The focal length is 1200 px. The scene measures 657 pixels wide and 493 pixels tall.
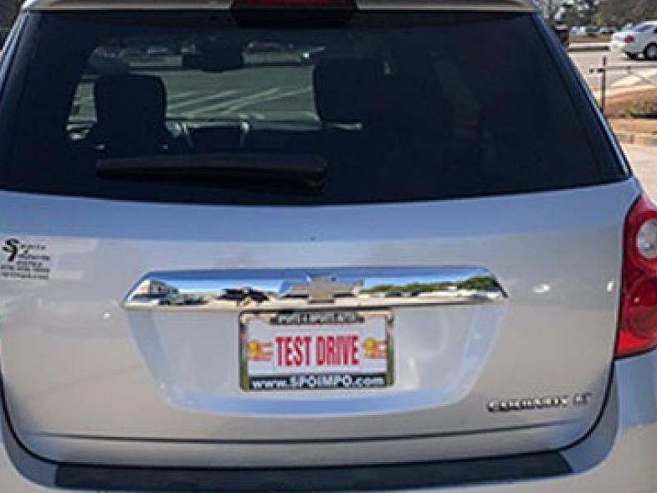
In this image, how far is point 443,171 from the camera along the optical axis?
114 inches

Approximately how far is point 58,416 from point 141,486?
25 centimetres

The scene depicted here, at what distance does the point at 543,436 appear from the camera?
2880 mm

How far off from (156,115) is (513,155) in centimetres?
90

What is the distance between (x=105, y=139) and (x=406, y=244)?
78 cm

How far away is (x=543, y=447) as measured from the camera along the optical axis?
288 centimetres

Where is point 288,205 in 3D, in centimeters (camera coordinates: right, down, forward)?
(-9, -9, 276)

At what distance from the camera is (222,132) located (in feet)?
10.8

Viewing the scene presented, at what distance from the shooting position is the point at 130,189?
108 inches

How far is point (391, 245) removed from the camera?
2746 millimetres

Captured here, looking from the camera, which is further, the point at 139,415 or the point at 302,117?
the point at 302,117

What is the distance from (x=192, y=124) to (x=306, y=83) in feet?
1.29

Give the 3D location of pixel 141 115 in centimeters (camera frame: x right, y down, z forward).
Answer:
(-47, -33, 302)

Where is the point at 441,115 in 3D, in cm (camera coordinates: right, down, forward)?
(28, -32, 301)

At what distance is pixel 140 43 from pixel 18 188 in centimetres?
53

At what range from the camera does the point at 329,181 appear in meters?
2.81

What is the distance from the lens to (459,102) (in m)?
2.99

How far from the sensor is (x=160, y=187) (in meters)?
2.76

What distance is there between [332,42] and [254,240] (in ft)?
2.21
